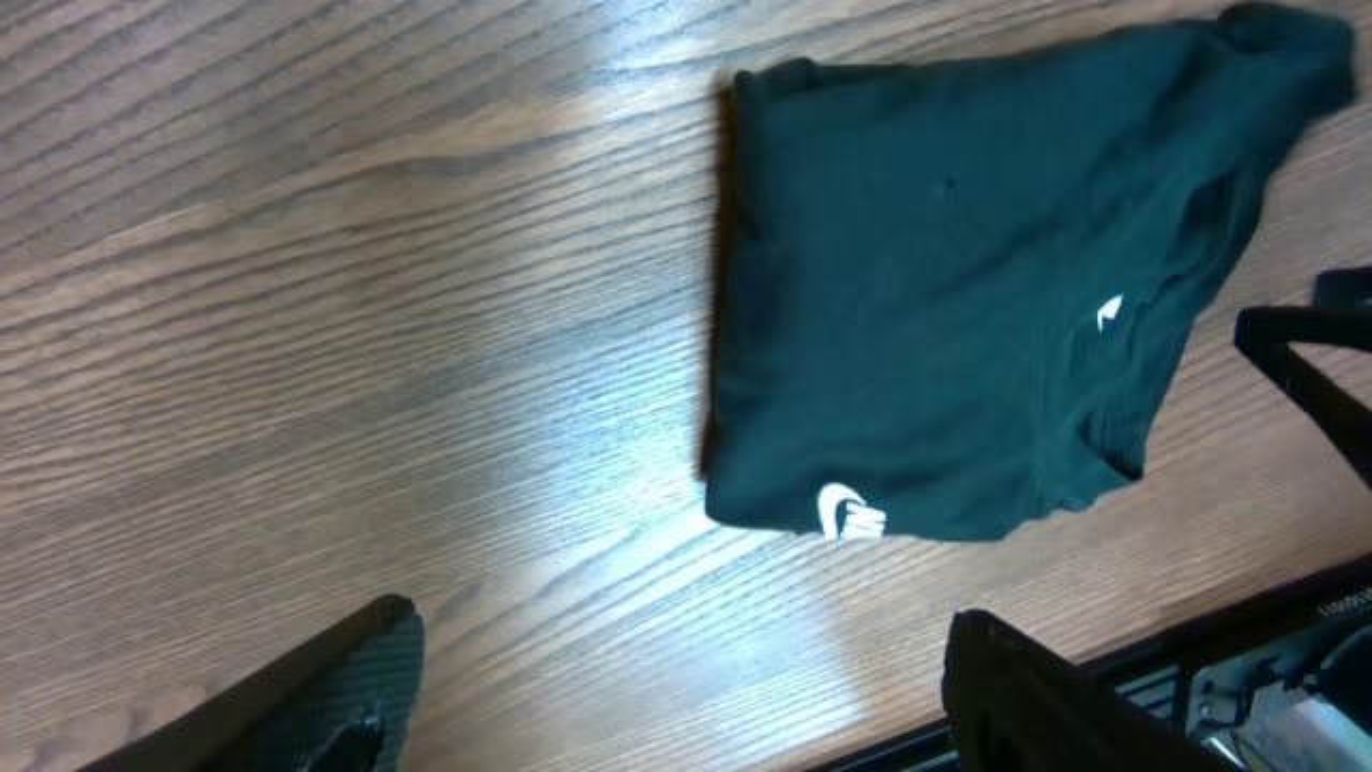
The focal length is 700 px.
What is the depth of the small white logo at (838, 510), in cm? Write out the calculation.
True size ~ 2.2 cm
Edge pixels: (820, 512), (873, 509)
Size in the image = sqrt((873 - 820)**2 + (512 - 509)**2) = 53 px
Distance = focal length * true size / size in the image = 700 * 2.2 / 53 = 29.1 cm
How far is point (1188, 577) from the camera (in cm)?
37.3
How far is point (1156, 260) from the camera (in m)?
0.251
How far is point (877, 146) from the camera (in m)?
0.212
